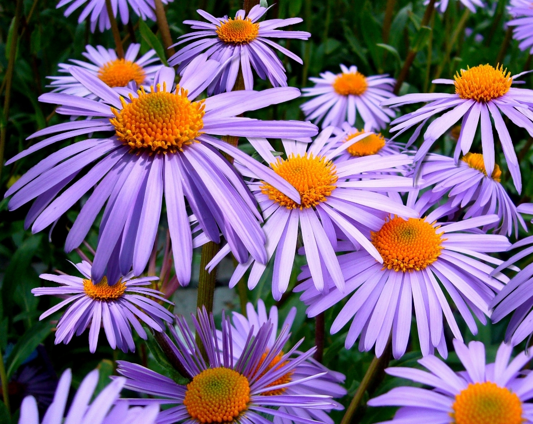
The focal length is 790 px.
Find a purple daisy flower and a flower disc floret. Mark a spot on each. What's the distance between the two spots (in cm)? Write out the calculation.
Purple daisy flower: pixel (154, 167), depth ≈ 14.9 cm
Flower disc floret: pixel (159, 120), depth ≈ 15.3 cm
Offset across the image ≈ 0.9 cm
Depth offset = 15.3 - 14.9 = 0.4 cm
Distance = √(offset across the image² + depth offset²) = √(0.9² + 0.4²) = 1.0 cm
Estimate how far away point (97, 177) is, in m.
0.15
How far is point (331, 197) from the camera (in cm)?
17.5
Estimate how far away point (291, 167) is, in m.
0.18
